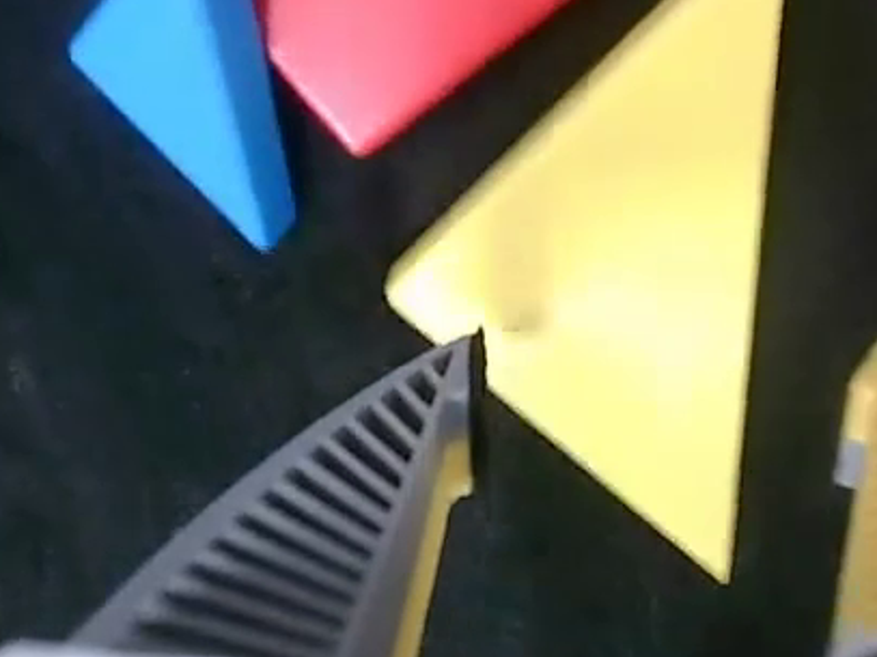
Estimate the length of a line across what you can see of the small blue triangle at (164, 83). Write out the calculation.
Actual span ≈ 2.0 cm
Edges: (107, 96), (265, 62)
Span in pixels = √((265 - 107)² + (96 - 62)²) = 162 px
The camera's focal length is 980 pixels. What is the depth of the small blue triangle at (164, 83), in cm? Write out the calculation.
Depth = focal length · actual span / span in pixels = 980 · 2.0 / 162 = 12.1 cm
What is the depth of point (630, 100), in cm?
11.9
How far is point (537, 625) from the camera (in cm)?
16.2
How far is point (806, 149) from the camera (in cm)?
12.7
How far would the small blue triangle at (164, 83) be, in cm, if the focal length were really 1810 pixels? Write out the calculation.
Depth = focal length · actual span / span in pixels = 1810 · 2.0 / 162 = 22.3 cm
